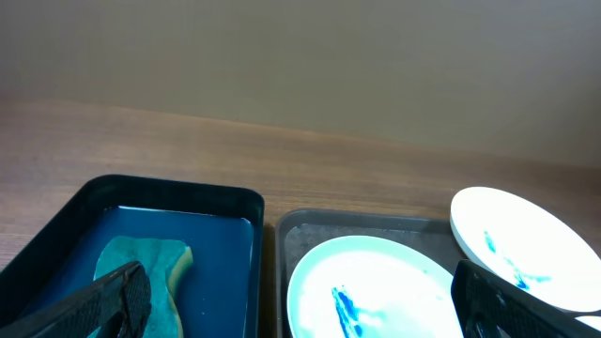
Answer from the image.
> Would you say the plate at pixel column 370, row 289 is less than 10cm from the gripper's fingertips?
no
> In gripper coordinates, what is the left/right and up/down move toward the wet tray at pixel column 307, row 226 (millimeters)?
8mm right; 152mm down
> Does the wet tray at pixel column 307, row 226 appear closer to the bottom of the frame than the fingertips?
no
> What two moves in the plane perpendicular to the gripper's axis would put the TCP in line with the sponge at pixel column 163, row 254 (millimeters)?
117mm left; 108mm down
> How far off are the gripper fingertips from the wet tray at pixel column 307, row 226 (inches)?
10.9in
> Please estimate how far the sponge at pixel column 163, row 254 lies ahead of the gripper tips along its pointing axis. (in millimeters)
130mm
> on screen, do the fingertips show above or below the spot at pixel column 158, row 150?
below
